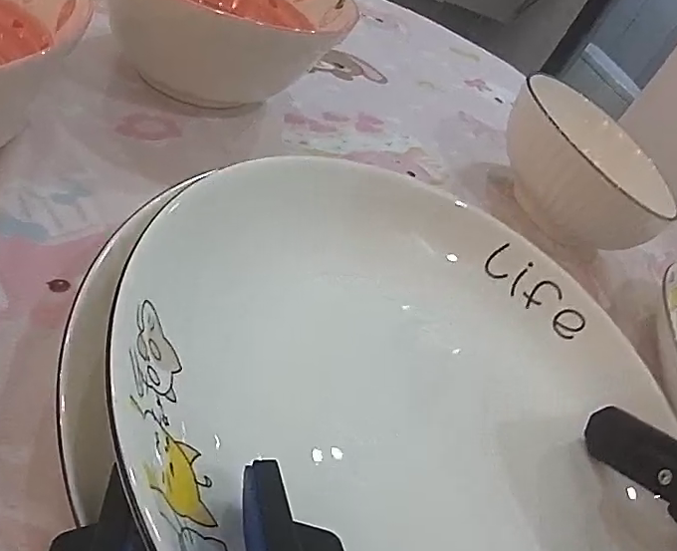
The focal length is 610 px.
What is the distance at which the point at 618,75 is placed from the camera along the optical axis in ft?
7.903

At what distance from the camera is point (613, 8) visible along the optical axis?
77.31 inches

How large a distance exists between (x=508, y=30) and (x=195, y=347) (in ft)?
7.371

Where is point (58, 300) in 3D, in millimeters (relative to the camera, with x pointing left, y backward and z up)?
(84, -171, -7)

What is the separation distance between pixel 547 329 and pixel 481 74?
31.3cm

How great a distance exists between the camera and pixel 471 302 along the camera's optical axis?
23.1 cm

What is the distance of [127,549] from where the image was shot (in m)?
0.085

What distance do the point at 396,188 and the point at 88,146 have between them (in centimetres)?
11.9

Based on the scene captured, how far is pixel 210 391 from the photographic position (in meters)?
0.147

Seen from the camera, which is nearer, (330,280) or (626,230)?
(330,280)

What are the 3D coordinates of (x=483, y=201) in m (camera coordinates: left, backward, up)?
(-0.082, -0.334, 0.041)

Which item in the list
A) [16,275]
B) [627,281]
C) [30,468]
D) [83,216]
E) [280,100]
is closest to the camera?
[30,468]

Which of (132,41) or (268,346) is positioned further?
(132,41)

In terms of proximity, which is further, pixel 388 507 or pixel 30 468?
pixel 388 507

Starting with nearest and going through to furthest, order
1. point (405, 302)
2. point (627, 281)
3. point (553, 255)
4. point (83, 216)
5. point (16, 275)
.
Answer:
point (16, 275) → point (83, 216) → point (405, 302) → point (553, 255) → point (627, 281)

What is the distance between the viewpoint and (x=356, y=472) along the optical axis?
0.563 ft

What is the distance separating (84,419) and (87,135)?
0.477 feet

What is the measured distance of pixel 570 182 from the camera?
29.8 centimetres

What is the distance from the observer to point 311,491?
0.518ft

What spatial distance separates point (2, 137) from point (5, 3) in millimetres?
73

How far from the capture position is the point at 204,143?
0.253 meters

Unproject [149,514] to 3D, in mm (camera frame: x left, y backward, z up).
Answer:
(30, -93, -40)

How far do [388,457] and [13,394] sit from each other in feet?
0.366
